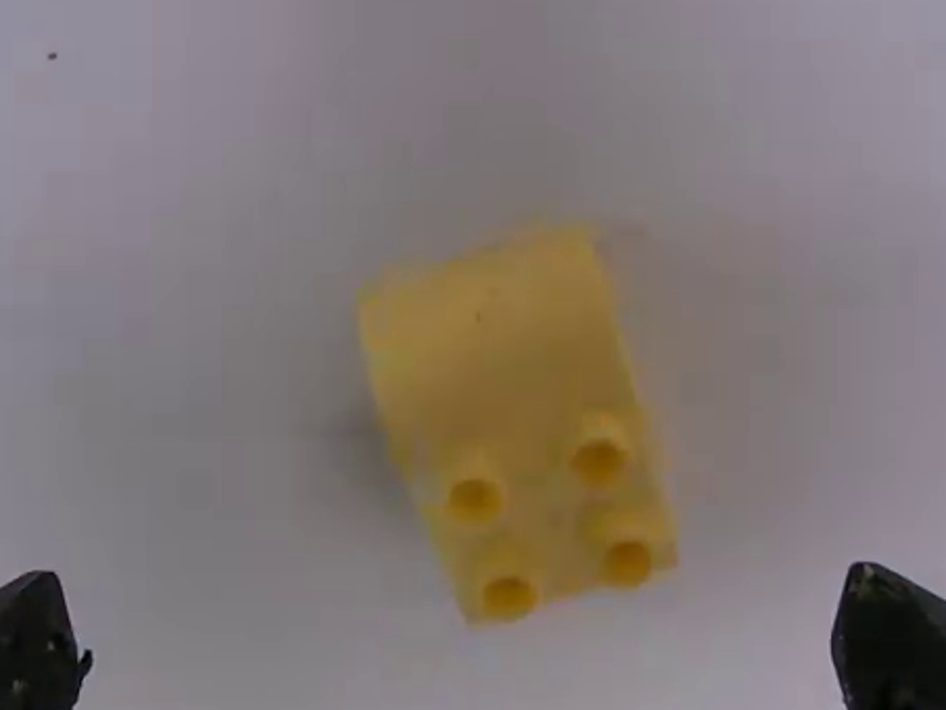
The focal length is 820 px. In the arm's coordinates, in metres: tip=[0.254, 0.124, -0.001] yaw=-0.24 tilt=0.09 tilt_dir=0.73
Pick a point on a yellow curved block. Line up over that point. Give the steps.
Yellow curved block: pixel (500, 347)
Where the gripper would land: (450, 550)
Gap right in the picture ≈ 0.006 m
Gap up in the picture ≈ 0.026 m
Picture right, in the arm's axes = (cos(yaw), sin(yaw)) = (cos(-0.24), sin(-0.24)) = (0.971, -0.238)
Picture up, in the arm's axes = (-sin(yaw), cos(yaw)) = (0.238, 0.971)
Move = gap right × picture right + gap up × picture up = 0.006 × (0.971, -0.238) + 0.026 × (0.238, 0.971) = (0.012, 0.024) m
New position = tip + move = (0.254, 0.124) + (0.012, 0.024) = (0.266, 0.148) m
Length of the move = √(0.012² + 0.024²) = 0.027 m
Already lined up (within 0.02 m)? 0.027 ≥ 0.02, so no
